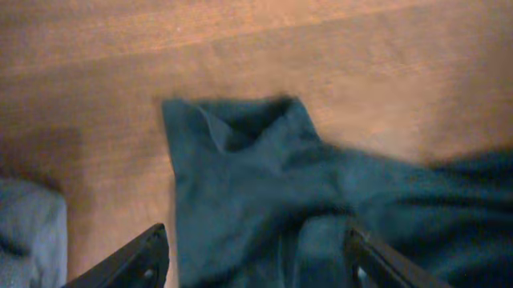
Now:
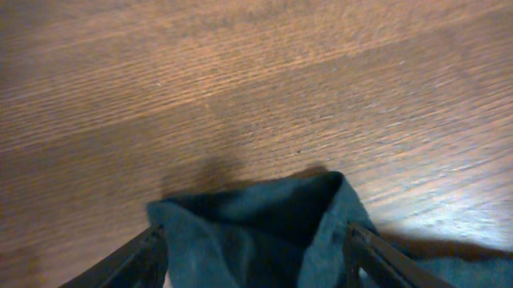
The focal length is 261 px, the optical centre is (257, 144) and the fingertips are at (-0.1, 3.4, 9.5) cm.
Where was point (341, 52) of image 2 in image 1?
[306, 20]
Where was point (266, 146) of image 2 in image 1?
[248, 77]
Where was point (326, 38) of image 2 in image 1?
[297, 10]
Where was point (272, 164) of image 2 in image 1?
[251, 89]
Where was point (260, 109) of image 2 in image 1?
[247, 52]
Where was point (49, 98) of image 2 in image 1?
[100, 30]
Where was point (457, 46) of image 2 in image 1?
[387, 25]
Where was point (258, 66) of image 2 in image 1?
[247, 24]
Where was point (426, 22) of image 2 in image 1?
[367, 7]
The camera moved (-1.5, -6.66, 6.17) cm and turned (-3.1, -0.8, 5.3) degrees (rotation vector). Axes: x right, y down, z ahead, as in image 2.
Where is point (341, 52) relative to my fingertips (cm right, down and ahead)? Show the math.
In image 1: (306, 20)
Lens distortion: small
Corrected for the turn = (306, 20) rotated by (3.1, 0.8, -5.3) degrees = (299, -2)
Shift in y = -2 - 52 = -54 px
Pixels from centre = -2 - 144 = -146 px
Depth = (focal length * move down - pixels from centre * move ahead) / shift = (261 * (-6.66) - (-146) * 6.17) / (-54) = (-1738.26 - (-900.82)) / (-54) = -837.44 / (-54) = 15.5 cm
Right of the camera = (x - centre x) * depth / focal length = (341 - 257) * 15.5 / 261 = 5.0 cm
Down from the camera = (y - centre y) * depth / focal length = (52 - 144) * 15.5 / 261 = -5.5 cm
From the fingertips = (right, down, depth) - fingertips = (5.0, -5.5, 15.5) - (-0.1, 3.4, 9.5) = (5.1, -8.9, 6.0) cm
Would closing now pinch that exact spot? no
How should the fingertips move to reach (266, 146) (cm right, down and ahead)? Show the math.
In image 1: (248, 77)
Lens distortion: small
Corrected for the turn = (248, 77) rotated by (3.1, 0.8, -5.3) degrees = (245, 63)
Shift in y = 63 - 146 = -83 px
Pixels from centre = 63 - 144 = -81 px
Depth = (focal length * move down - pixels from centre * move ahead) / shift = (261 * (-6.66) - (-81) * 6.17) / (-83) = (-1738.26 - (-499.77)) / (-83) = -1238.49 / (-83) = 14.9 cm
Right of the camera = (x - centre x) * depth / focal length = (266 - 257) * 14.9 / 261 = 0.5 cm
Down from the camera = (y - centre y) * depth / focal length = (146 - 144) * 14.9 / 261 = 0.1 cm
From the fingertips = (right, down, depth) - fingertips = (0.5, 0.1, 14.9) - (-0.1, 3.4, 9.5) = (0.6, -3.3, 5.4) cm
Would closing now pinch that exact spot? no
